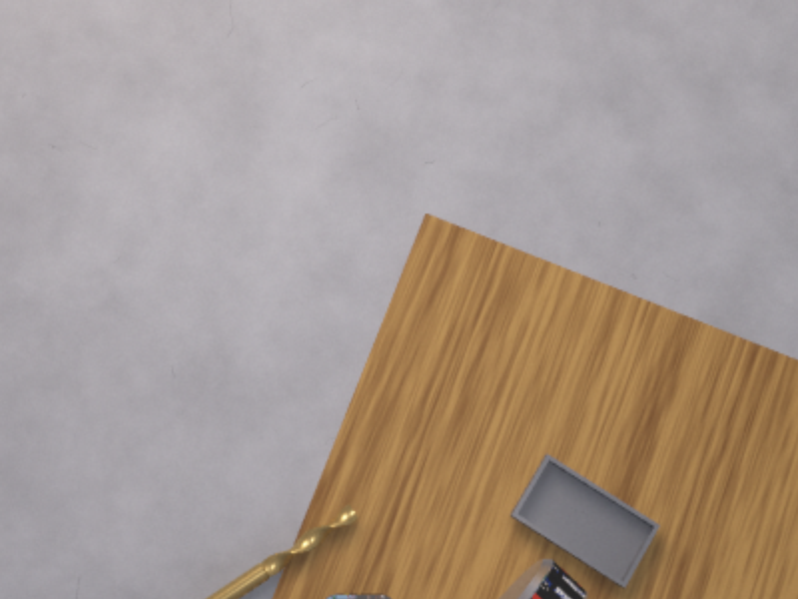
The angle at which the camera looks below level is 80°.
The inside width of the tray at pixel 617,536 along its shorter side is 0.039 metres.
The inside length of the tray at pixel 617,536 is 0.076 metres.
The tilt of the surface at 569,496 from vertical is 90°.
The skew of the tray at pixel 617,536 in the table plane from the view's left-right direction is 32°.
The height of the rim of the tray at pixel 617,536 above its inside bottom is 0.010 metres.
